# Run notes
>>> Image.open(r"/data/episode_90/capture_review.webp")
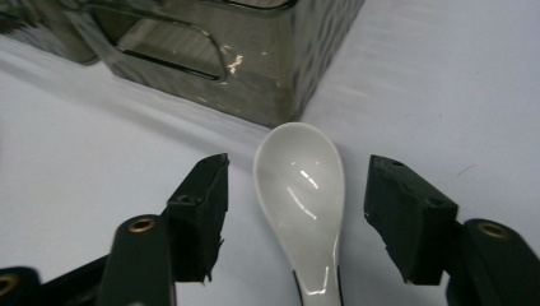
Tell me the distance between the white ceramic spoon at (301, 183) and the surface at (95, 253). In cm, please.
about 10.7 centimeters
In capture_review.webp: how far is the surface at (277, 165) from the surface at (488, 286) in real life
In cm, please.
about 9.5 centimeters
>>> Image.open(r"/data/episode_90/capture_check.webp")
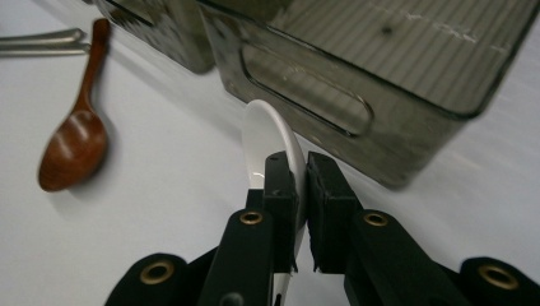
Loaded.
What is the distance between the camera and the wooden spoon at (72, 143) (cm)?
about 18.7 centimeters
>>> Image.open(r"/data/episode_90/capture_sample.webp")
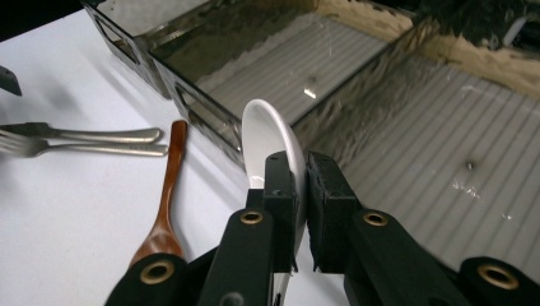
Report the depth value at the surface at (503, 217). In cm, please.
about 19.9 centimeters
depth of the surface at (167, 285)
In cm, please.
about 5.2 centimeters
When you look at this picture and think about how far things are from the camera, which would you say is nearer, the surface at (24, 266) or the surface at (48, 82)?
the surface at (24, 266)
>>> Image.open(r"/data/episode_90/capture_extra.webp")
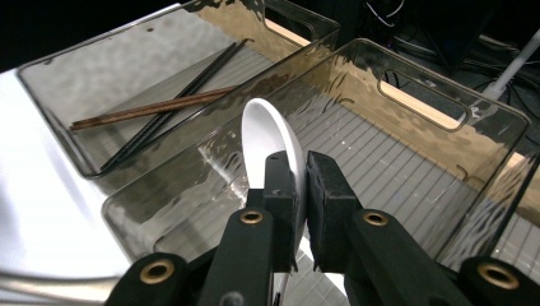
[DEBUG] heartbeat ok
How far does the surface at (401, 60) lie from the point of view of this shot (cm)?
about 24.7 centimeters
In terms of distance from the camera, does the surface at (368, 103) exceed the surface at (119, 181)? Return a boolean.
true
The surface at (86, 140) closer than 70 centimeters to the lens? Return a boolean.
true
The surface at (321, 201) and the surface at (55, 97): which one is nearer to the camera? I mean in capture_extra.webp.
the surface at (321, 201)
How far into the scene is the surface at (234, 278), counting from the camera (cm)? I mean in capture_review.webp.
about 12.2 centimeters
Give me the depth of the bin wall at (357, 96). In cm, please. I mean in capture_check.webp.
about 12.6 centimeters
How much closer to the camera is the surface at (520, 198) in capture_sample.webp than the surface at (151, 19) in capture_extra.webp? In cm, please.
8.6 centimeters
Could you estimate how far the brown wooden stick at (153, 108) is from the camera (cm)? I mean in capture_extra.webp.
about 29.5 centimeters
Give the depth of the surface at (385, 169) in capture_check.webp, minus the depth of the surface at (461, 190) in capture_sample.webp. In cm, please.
-5.8 centimeters
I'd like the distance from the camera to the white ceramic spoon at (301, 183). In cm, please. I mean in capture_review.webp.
about 13.3 centimeters
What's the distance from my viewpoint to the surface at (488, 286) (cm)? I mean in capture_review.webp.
about 5.0 centimeters
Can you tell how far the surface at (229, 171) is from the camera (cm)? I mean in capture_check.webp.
about 18.0 centimeters
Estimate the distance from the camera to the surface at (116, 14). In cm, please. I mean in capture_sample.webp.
about 35.6 centimeters
